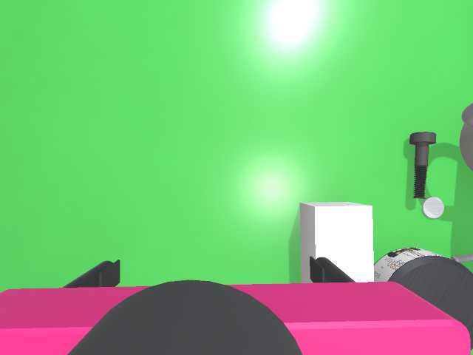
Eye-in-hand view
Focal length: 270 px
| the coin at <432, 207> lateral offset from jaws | Right: 18.8 centimeters |
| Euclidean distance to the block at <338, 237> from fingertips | 10.0 centimeters |
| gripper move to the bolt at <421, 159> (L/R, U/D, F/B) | Right: 17.0 centimeters; up: 6.6 centimeters; forward: 8.0 centimeters |
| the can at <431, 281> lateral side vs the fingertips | Right |
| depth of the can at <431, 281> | 20.6 centimeters |
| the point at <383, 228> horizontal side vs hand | Right |
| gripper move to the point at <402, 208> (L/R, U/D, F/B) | Right: 16.2 centimeters; up: 2.2 centimeters; forward: 9.3 centimeters |
